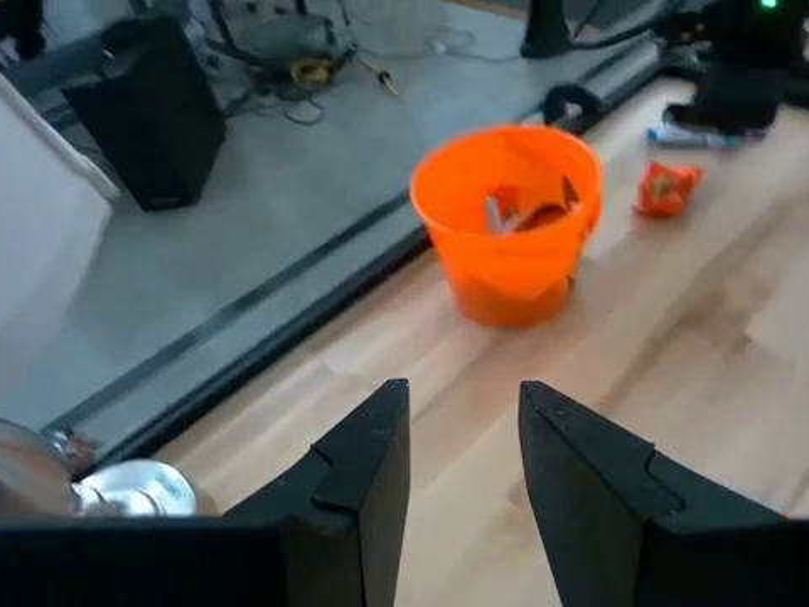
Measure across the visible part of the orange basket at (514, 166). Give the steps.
True size ≈ 16.4 cm
Edges: (484, 132), (560, 306)
Apparent size = √((560 - 484)² + (306 - 132)²) = 190 px
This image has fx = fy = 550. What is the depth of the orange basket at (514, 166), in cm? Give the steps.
Distance = focal length · true size / apparent size = 550 · 16.4 / 190 = 47.5 cm
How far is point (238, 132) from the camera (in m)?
2.67
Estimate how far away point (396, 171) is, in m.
2.21
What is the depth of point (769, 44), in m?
0.42
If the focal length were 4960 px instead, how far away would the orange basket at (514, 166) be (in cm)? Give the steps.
Distance = focal length · true size / apparent size = 4960 · 16.4 / 190 = 428.1 cm
